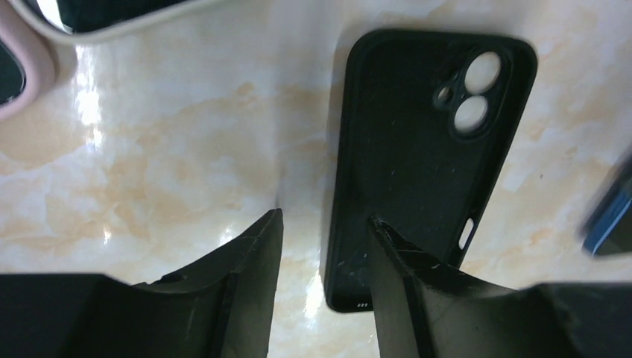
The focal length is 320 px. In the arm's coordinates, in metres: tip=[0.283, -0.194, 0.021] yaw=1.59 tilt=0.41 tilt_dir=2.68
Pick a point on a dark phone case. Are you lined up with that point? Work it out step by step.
Dark phone case: at (417, 171)
Going straight down, the gripper lands at: (317, 209)
Offset right in the image ≈ 0.048 m
Offset up in the image ≈ 0.018 m
Image right, in the arm's axes = (cos(yaw), sin(yaw)) = (cos(1.59), sin(1.59)) = (-0.019, 1.000)
Image up, in the arm's axes = (-sin(yaw), cos(yaw)) = (-1.000, -0.019)
Move = offset right · image right + offset up · image up = 0.048 · (-0.019, 1.000) + 0.018 · (-1.000, -0.019) = (-0.019, 0.048) m
Target = tip + move = (0.283, -0.194) + (-0.019, 0.048) = (0.264, -0.146) m
Length of the move = √((-0.019)² + 0.048²) = 0.052 m
Lined up (within 0.02 m)? 0.052 ≥ 0.02, so no
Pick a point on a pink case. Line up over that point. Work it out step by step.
Pink case: at (20, 40)
Going straight down, the gripper lands at: (317, 209)
Offset right in the image ≈ -0.090 m
Offset up in the image ≈ 0.080 m
Image right, in the arm's axes = (cos(yaw), sin(yaw)) = (cos(1.59), sin(1.59)) = (-0.019, 1.000)
Image up, in the arm's axes = (-sin(yaw), cos(yaw)) = (-1.000, -0.019)
Move = offset right · image right + offset up · image up = -0.090 · (-0.019, 1.000) + 0.080 · (-1.000, -0.019) = (-0.078, -0.092) m
Target = tip + move = (0.283, -0.194) + (-0.078, -0.092) = (0.205, -0.286) m
Length of the move = √((-0.078)² + (-0.092)²) = 0.121 m
Lined up already (within 0.02 m)? 0.121 ≥ 0.02, so no
